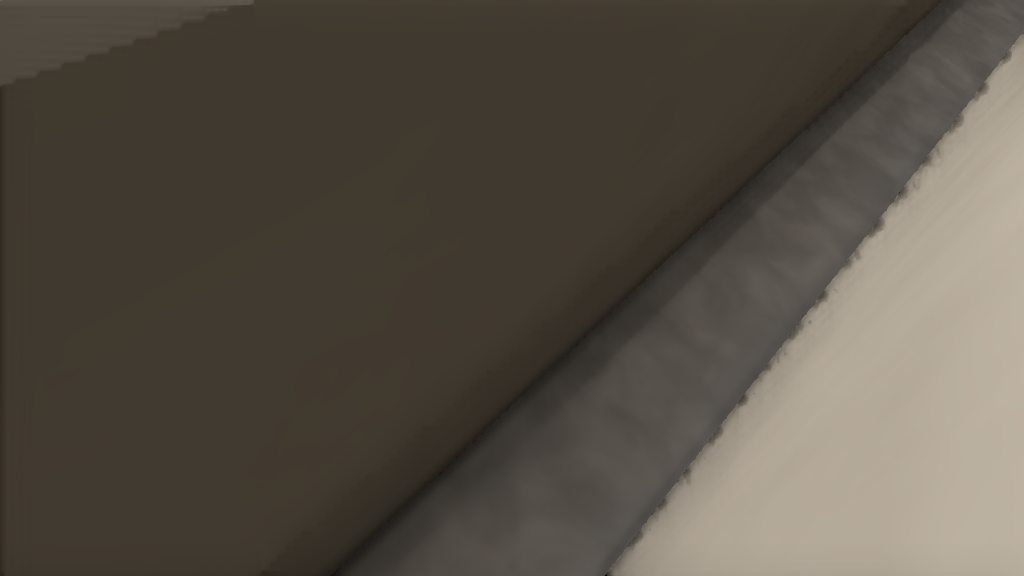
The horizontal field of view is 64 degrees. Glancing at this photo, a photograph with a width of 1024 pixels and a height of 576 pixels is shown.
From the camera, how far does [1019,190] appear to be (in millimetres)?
251

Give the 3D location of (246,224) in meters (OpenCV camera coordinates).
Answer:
(-0.038, -0.009, 0.119)

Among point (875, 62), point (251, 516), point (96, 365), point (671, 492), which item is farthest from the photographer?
point (875, 62)

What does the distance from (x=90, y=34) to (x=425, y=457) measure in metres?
0.31

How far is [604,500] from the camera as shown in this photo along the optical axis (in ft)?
1.51

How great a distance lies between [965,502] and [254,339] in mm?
116

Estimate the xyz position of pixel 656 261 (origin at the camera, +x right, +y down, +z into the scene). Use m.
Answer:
(0.097, -0.018, 0.551)

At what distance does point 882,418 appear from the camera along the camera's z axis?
18.5cm

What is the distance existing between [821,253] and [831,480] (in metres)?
0.51

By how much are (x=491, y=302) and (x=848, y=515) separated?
139 mm

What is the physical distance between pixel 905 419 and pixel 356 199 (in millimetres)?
119

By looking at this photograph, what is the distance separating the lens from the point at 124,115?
0.09m

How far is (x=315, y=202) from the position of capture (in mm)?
130

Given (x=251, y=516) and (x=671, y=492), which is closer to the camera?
(x=251, y=516)

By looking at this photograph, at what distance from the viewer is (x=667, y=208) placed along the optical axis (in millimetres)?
426

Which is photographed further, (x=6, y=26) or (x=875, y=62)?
(x=875, y=62)

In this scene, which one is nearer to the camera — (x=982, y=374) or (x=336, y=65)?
(x=336, y=65)

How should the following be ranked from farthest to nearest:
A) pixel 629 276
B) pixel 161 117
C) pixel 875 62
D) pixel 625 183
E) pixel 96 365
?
pixel 875 62, pixel 629 276, pixel 625 183, pixel 96 365, pixel 161 117

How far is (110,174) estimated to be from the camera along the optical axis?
90 mm

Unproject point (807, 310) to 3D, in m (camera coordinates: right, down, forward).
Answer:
(0.219, 0.017, 0.607)

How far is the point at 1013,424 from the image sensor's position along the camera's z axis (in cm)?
11.8

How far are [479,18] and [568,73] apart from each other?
0.168 feet

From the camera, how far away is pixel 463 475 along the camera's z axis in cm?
44.4
